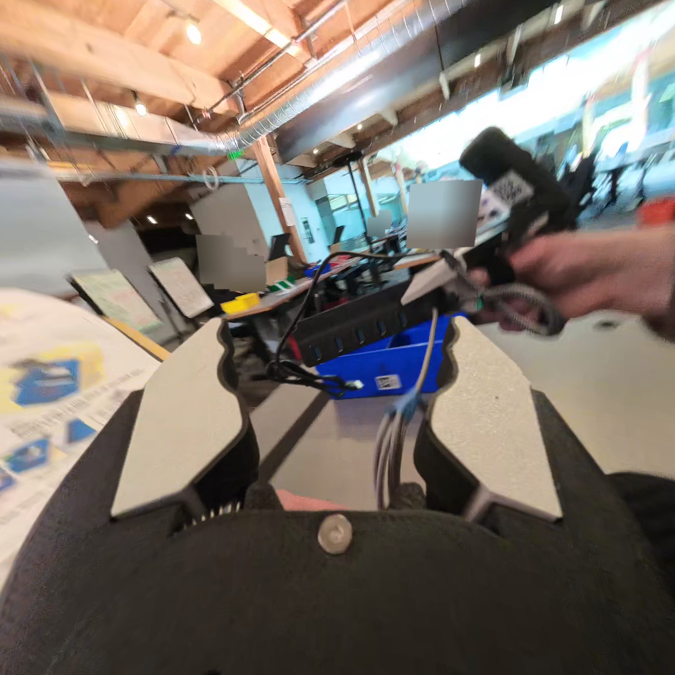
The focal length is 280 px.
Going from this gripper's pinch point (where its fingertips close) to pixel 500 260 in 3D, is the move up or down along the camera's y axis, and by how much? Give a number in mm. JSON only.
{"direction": "up", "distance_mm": 59}

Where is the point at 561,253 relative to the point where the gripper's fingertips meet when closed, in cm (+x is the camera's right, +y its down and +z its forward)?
(19.0, -6.1, 9.8)

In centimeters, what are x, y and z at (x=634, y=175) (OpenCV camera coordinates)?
(464.9, -253.8, 443.9)

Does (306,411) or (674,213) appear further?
(674,213)

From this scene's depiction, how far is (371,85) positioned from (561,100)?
3.60 m

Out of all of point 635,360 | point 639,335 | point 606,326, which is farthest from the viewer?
point 606,326

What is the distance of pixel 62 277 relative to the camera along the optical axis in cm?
353.7

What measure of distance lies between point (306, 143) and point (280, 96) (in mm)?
791

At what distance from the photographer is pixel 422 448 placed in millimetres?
74

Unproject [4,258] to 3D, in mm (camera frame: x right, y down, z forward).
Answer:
(-3700, -881, 3149)

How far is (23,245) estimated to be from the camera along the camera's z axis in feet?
10.82

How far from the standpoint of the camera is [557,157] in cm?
474.0

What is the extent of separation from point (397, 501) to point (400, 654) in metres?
0.02

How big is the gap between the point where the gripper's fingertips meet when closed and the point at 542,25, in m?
6.63

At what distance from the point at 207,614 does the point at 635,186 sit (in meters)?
6.97

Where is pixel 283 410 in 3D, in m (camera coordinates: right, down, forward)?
(-0.121, 0.162, 0.628)

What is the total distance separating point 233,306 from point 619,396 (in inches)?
106.08

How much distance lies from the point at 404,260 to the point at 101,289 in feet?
5.26

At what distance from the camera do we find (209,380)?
0.285 ft

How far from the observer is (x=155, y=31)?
2.79m

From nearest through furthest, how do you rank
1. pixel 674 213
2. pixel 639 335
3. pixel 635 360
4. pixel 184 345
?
pixel 184 345
pixel 635 360
pixel 639 335
pixel 674 213

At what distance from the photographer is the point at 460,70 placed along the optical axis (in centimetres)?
493.2

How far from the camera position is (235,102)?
12.830 feet

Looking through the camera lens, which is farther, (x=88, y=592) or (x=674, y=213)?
(x=674, y=213)

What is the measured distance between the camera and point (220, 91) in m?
3.73

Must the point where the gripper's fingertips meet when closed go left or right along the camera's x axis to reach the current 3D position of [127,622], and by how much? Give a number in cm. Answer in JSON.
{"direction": "left", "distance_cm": 3.0}

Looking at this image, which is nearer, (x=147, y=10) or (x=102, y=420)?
(x=102, y=420)
